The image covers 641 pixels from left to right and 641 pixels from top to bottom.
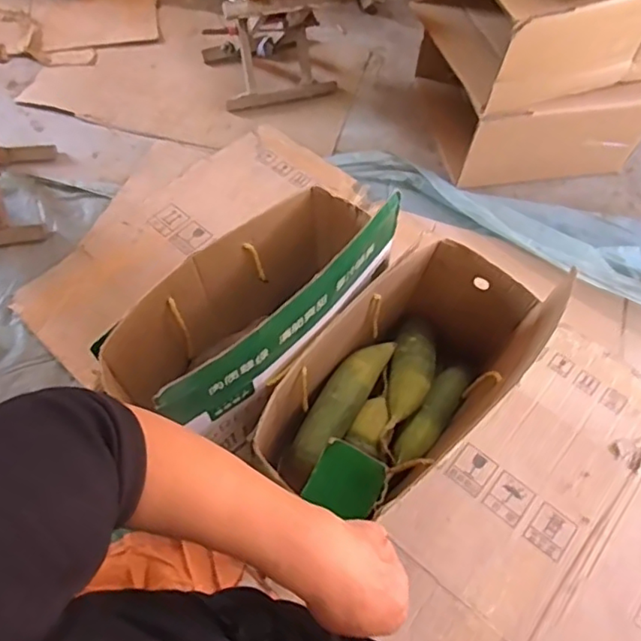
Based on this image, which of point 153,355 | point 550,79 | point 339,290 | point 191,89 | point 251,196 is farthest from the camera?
point 191,89

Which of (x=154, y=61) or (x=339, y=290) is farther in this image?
(x=154, y=61)

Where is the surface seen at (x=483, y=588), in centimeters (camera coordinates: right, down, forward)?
(21.8, 35.9, 79.0)

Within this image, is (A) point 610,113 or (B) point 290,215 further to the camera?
(A) point 610,113

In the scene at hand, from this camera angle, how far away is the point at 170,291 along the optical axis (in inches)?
27.75

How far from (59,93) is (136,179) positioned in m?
0.342

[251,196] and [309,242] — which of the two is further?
[251,196]

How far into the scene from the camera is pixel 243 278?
0.790 m

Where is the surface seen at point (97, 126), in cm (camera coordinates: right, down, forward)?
(-47.9, -41.8, 121.6)

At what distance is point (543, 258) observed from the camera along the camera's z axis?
1.056 m

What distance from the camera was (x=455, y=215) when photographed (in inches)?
43.96

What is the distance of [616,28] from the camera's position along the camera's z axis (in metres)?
0.924

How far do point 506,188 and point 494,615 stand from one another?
786 millimetres

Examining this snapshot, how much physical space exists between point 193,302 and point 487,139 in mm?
625

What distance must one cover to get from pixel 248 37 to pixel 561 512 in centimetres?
107.9

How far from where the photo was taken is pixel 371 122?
1263 mm

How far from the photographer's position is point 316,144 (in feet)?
3.979

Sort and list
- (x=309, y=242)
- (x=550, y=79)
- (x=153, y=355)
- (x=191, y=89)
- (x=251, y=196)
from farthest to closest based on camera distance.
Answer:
(x=191, y=89) → (x=251, y=196) → (x=550, y=79) → (x=309, y=242) → (x=153, y=355)

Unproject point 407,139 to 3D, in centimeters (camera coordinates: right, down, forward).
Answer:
(18.9, -39.2, 124.7)

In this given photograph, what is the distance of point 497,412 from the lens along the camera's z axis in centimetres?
91.3

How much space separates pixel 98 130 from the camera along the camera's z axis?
1.209 meters

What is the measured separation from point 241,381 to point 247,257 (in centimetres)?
22.7

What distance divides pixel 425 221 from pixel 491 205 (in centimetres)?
13.2
